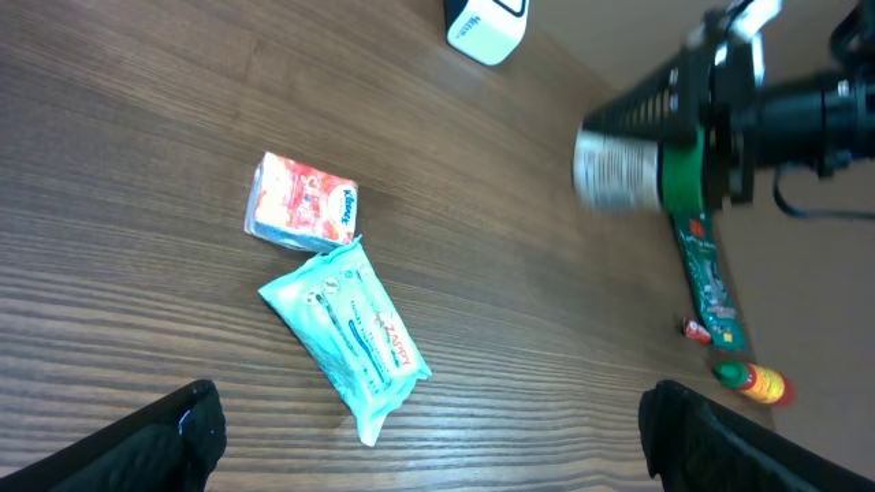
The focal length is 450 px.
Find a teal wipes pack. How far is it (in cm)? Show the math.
Pixel: (330, 299)
Endpoints: (307, 263), (402, 402)
Span in the image = sqrt((402 - 307)^2 + (402 - 263)^2) = 168 px
Real span ≈ 11.5 cm
Depth = focal length * real span / span in the image = 450 * 11.5 / 168 = 30.8 cm
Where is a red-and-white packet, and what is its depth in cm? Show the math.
Pixel: (302, 207)
Endpoints: (252, 191), (355, 225)
Span in the image = sqrt((355 - 252)^2 + (225 - 191)^2) = 108 px
Real span ≈ 7.2 cm
Depth = focal length * real span / span in the image = 450 * 7.2 / 108 = 30.0 cm
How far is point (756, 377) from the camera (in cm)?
65.9
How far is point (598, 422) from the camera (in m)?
0.47
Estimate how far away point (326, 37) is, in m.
0.41
